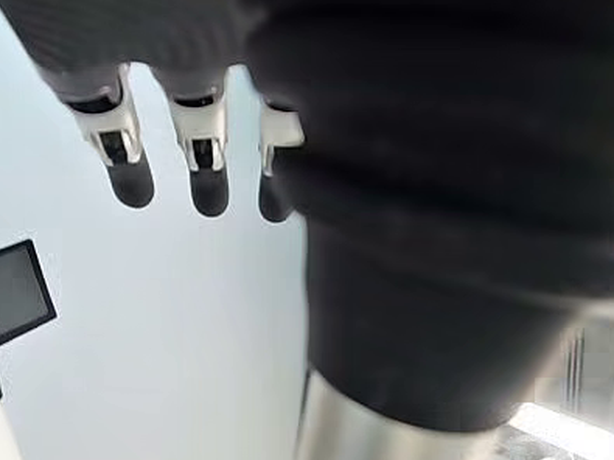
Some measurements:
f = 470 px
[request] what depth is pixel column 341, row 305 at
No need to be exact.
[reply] Around 7 cm
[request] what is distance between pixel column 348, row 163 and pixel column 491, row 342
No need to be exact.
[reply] Around 3 cm
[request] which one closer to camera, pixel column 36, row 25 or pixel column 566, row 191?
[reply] Pixel column 566, row 191
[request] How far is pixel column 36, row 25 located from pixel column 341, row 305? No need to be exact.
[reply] Around 7 cm
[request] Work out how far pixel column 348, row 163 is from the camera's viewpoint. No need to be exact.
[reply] Around 6 cm
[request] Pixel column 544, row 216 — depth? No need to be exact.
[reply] Around 6 cm
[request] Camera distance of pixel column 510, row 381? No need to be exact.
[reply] Around 7 cm
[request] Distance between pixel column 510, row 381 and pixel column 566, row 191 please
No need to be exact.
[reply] Around 3 cm
